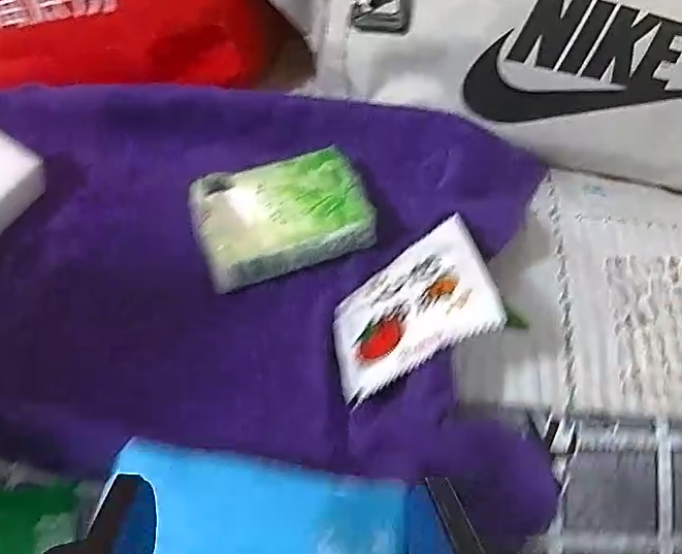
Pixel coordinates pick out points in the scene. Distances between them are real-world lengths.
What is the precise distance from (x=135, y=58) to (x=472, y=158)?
0.21m

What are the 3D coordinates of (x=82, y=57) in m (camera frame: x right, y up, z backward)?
(-0.159, 0.142, -0.360)

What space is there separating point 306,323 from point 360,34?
6.15 inches

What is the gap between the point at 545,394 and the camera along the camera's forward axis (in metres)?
0.25

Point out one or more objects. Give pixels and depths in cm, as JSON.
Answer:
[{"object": "purple cloth", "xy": [166, 289], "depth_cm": 28.7}]

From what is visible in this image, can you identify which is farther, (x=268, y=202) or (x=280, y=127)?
(x=280, y=127)

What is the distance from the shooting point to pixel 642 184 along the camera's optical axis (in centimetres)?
33.0

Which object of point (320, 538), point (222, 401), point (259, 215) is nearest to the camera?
point (320, 538)

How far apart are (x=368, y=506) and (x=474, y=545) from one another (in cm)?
8.0

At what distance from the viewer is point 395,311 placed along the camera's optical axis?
0.785 ft

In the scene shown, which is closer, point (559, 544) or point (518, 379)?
point (559, 544)

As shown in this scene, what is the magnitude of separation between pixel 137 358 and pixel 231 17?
20.6 centimetres

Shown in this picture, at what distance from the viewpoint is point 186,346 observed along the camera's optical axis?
26.5 cm

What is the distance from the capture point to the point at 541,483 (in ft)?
0.69

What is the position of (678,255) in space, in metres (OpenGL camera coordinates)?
(0.173, 0.014, -0.294)

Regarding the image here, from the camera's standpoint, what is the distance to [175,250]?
0.995ft

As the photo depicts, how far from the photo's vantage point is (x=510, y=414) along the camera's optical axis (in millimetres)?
242

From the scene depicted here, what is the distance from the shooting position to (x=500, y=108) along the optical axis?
1.013 feet
